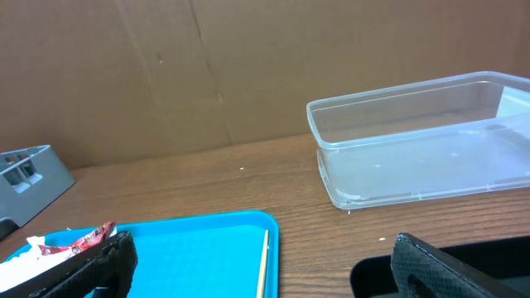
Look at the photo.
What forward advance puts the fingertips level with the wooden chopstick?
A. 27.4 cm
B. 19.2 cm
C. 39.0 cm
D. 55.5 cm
B
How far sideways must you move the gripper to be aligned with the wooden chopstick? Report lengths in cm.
right: 0.3 cm
